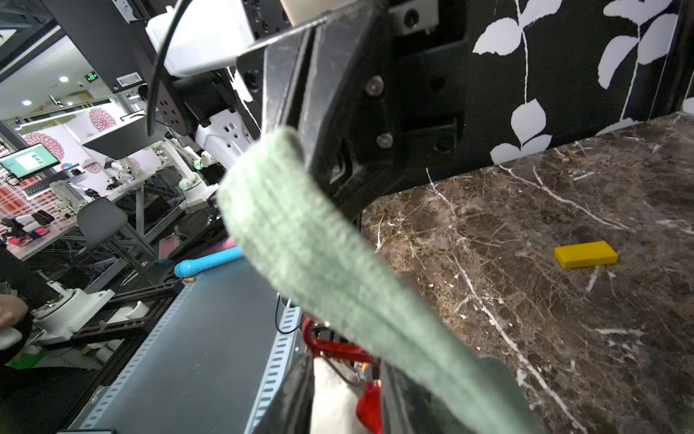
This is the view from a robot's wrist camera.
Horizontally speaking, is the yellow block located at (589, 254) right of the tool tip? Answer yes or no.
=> yes
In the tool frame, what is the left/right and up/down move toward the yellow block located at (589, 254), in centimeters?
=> Move the gripper 34 cm right and 10 cm down.
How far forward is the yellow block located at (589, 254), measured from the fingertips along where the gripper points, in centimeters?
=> 22 cm along the approach axis.
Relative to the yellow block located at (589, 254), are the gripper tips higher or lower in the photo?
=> In the photo, the gripper tips appear lower than the yellow block located at (589, 254).
